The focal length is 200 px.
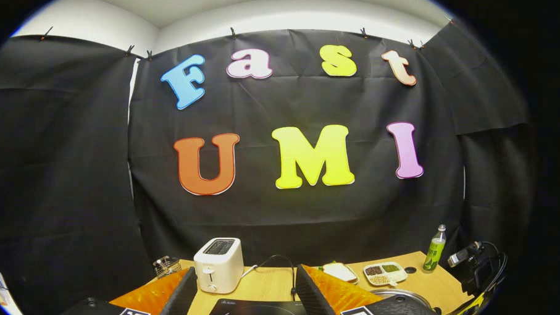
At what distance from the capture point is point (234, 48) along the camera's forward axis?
860mm

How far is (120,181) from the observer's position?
66.5cm

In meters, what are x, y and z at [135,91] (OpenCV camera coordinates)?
(-0.747, -0.447, 0.806)

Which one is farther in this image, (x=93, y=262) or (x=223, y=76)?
(x=223, y=76)

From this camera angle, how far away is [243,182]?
796mm

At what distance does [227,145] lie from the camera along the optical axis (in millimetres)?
809

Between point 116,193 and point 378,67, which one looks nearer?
point 116,193

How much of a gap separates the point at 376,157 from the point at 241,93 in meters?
0.67

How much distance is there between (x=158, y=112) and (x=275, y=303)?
99.9 centimetres

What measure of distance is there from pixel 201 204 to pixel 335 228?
23.36 inches

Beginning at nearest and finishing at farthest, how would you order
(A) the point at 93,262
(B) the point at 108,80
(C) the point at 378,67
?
(A) the point at 93,262
(B) the point at 108,80
(C) the point at 378,67

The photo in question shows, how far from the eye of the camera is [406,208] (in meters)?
0.77

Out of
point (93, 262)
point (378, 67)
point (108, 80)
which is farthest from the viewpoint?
point (378, 67)

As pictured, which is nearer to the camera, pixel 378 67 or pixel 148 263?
pixel 148 263

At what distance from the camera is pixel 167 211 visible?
759mm

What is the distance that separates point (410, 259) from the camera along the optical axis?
589 millimetres

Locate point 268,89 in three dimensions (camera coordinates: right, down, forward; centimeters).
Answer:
(-4.0, -35.0, 84.3)

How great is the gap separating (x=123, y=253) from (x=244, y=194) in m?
0.66

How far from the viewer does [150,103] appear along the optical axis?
31.81 inches

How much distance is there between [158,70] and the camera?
2.720 ft

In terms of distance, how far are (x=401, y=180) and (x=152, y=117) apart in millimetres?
1218

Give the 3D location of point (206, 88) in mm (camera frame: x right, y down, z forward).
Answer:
(-326, -378, 831)

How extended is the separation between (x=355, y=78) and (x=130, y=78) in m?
1.14
